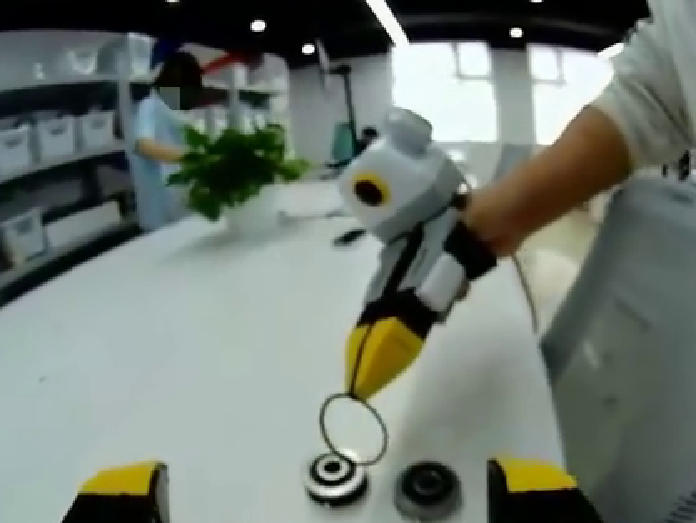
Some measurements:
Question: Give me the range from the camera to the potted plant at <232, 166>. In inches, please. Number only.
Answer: 31.1

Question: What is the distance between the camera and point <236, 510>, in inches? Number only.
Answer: 7.3

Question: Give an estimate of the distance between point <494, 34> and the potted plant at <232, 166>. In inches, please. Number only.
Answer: 209.0

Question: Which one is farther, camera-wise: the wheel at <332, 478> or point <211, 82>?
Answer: point <211, 82>

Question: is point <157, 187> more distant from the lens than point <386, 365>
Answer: Yes.

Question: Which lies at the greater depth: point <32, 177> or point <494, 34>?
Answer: point <494, 34>

